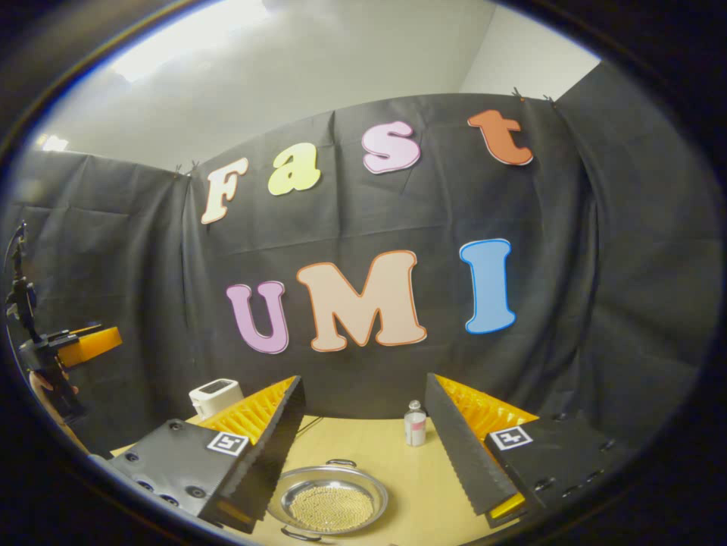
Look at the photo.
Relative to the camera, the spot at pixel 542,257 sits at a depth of 60.6 centimeters.
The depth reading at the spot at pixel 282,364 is 79.0 centimeters.
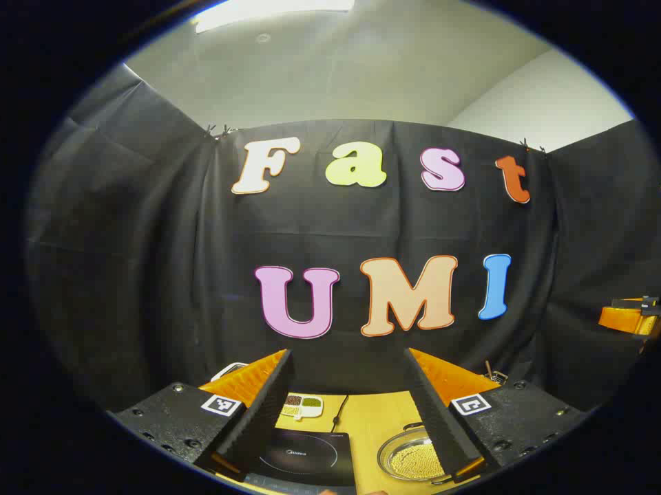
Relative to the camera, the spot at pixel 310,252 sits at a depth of 70.0 centimeters.
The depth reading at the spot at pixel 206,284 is 72.5 centimeters.
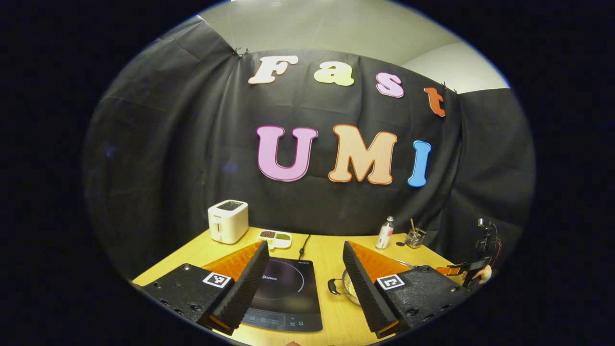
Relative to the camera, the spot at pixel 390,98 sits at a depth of 63.5 centimeters.
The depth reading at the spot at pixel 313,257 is 52.8 centimeters.
